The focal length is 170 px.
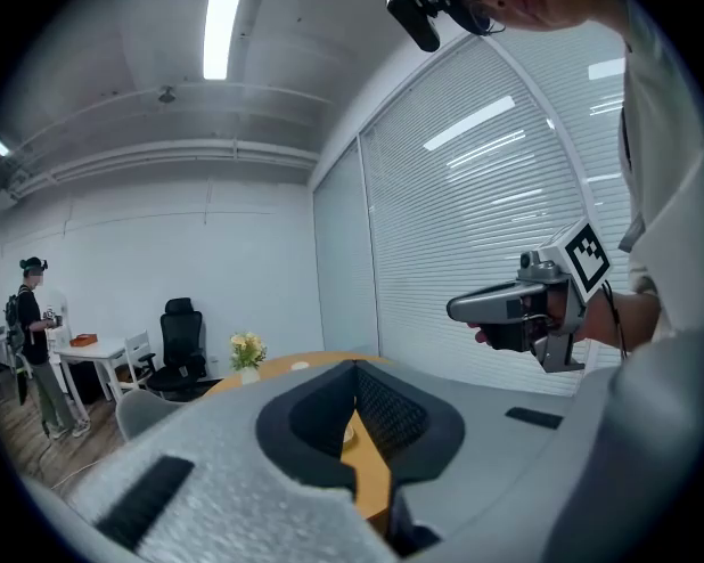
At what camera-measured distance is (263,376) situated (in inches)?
31.19

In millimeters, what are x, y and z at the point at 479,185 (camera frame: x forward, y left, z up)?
(559, -528, 397)

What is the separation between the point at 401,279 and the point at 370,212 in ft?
1.724

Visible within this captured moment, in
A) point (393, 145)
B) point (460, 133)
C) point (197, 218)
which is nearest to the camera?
point (460, 133)

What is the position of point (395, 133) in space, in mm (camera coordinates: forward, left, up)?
(866, -279, 936)

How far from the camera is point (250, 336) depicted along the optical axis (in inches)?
23.05

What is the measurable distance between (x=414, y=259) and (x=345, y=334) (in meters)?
1.023

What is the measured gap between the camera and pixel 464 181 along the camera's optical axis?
60.7 centimetres

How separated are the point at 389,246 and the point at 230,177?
2278 millimetres

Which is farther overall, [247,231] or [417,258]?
[247,231]

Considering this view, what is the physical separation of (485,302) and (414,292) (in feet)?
2.600

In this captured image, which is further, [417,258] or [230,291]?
[230,291]

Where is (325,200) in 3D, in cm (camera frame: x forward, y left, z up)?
(178.2, 29.8, 90.5)

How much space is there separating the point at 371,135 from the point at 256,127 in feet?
6.266

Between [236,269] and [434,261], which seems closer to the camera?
[434,261]

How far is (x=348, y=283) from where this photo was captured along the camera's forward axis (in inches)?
58.25

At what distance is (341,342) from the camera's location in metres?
1.690

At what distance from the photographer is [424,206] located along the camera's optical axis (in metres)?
0.797

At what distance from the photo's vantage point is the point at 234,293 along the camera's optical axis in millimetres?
1817

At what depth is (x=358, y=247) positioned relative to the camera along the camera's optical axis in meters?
1.305

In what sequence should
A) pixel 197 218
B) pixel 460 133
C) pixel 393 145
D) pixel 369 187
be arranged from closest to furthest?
pixel 460 133 → pixel 393 145 → pixel 369 187 → pixel 197 218

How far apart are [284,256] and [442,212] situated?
6.165 feet

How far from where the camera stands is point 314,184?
1.959 metres
